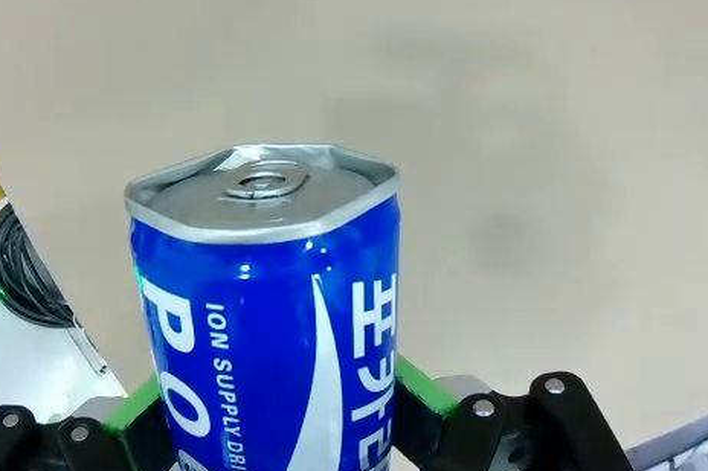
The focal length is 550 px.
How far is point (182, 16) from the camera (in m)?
0.285
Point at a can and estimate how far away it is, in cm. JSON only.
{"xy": [266, 244], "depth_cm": 8.0}
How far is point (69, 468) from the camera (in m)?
0.084
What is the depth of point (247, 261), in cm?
8.1
